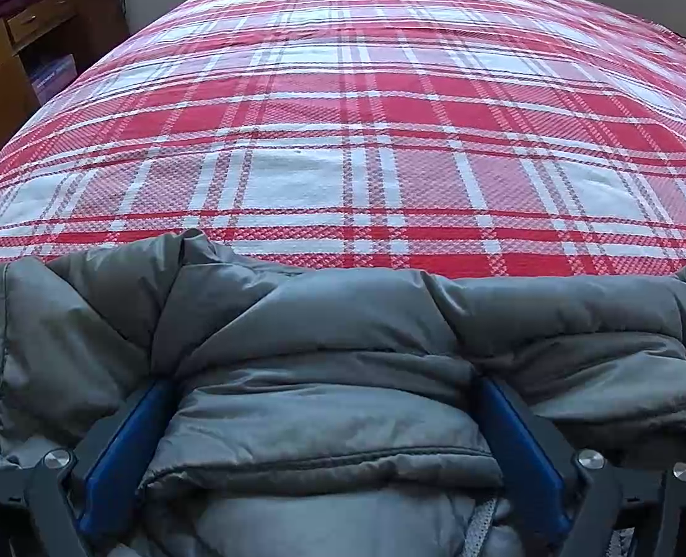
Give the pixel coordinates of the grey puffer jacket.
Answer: 316,328
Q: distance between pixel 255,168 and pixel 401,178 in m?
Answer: Straight-line distance, pixel 255,168 to pixel 401,178: 0.067 m.
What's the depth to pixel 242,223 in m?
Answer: The distance between the lens and pixel 242,223 is 0.147 m.
